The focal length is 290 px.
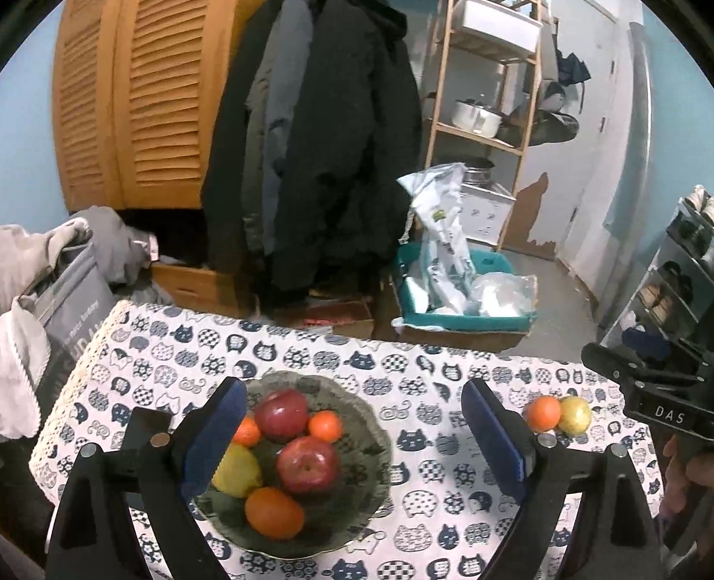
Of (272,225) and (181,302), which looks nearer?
(272,225)

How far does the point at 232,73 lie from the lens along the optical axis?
442 mm

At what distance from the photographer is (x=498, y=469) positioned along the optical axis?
69 mm

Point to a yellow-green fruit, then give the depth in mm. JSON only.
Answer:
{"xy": [576, 414], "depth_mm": 339}

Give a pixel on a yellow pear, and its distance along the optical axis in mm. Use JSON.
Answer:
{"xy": [237, 471], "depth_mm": 244}

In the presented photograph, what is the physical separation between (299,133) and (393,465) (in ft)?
1.824

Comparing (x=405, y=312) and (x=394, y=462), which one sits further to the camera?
(x=405, y=312)

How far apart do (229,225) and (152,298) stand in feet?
1.417

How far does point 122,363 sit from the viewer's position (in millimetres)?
353

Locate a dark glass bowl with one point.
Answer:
(368, 433)

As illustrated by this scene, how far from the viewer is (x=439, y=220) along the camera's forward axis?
56.9cm

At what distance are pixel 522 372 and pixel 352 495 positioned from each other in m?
0.357

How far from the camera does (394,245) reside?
0.682 meters

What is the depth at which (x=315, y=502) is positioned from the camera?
27.1 cm

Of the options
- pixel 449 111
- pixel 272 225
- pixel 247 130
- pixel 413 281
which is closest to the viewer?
pixel 247 130

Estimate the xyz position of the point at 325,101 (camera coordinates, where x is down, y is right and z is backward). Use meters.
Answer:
(-0.353, -0.057, -0.454)

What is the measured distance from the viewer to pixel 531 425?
1.183 ft

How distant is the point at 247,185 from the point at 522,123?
79.9 cm

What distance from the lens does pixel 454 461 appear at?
32.1cm

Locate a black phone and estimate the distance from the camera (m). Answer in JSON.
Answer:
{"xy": [141, 428], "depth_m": 0.286}

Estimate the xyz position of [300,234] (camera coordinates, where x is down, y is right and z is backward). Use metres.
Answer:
(-0.114, -0.113, -0.570)
